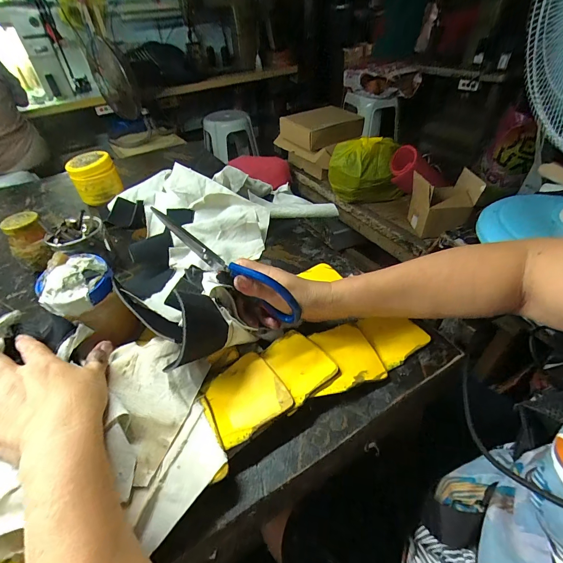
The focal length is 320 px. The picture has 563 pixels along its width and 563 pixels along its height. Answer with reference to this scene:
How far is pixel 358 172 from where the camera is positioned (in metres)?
1.083

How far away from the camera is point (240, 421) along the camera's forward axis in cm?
30.7

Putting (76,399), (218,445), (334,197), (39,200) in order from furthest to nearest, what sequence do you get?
(334,197)
(39,200)
(218,445)
(76,399)

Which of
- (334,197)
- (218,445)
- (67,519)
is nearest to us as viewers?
(67,519)

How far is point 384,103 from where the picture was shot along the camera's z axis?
181.5cm

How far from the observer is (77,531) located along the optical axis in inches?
7.52

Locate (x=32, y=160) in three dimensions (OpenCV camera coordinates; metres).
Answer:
(-1.155, -0.561, 1.461)

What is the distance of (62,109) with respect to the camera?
1.819 m

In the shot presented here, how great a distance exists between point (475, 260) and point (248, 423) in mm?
284

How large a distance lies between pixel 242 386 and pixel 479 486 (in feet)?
0.868

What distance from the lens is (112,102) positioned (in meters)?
1.703

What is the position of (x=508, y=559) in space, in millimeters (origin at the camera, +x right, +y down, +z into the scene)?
(156, 191, 217)

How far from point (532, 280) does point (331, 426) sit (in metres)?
0.240

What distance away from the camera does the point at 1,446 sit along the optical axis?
244mm

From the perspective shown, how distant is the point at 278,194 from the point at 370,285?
1.303 feet

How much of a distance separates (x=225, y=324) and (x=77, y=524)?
0.186 metres

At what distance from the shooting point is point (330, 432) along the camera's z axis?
0.318 m

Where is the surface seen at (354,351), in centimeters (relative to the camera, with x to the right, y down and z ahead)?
(8.5, 8.1, 36.5)

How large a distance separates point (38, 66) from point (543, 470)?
244.6 cm

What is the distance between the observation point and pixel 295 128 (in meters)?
1.222

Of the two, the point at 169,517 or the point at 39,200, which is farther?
the point at 39,200

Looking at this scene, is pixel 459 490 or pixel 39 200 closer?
pixel 459 490
